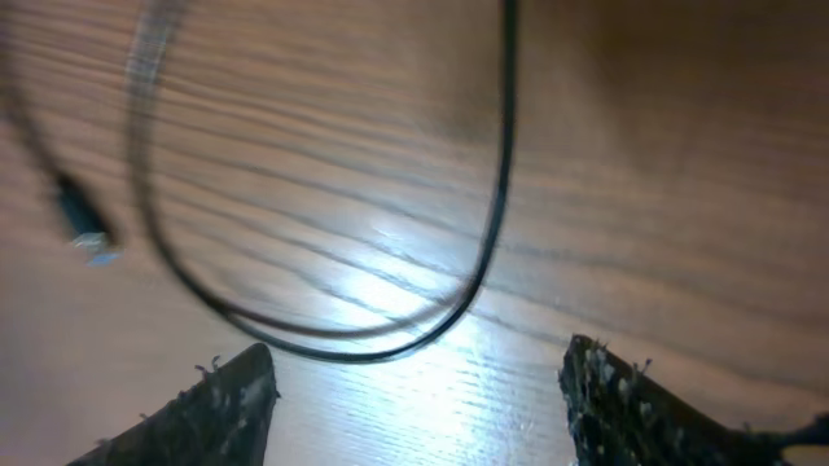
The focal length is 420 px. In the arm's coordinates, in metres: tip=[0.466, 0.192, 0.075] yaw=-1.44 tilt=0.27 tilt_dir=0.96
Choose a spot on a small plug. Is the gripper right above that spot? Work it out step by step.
Small plug: at (93, 234)
Spot straight below the gripper: (451, 269)
Gap right in the picture ≈ -0.177 m
Gap up in the picture ≈ 0.004 m
Picture right, in the arm's axes = (cos(yaw), sin(yaw)) = (cos(-1.44), sin(-1.44)) = (0.130, -0.991)
Picture up, in the arm's axes = (-sin(yaw), cos(yaw)) = (0.991, 0.130)
Move = gap right × picture right + gap up × picture up = -0.177 × (0.130, -0.991) + 0.004 × (0.991, 0.130) = (-0.019, 0.176) m
New position = tip + move = (0.466, 0.192) + (-0.019, 0.176) = (0.447, 0.368) m
Length of the move = √((-0.019)² + 0.176²) = 0.177 m
Lined up (within 0.02 m)? 0.177 ≥ 0.02, so no
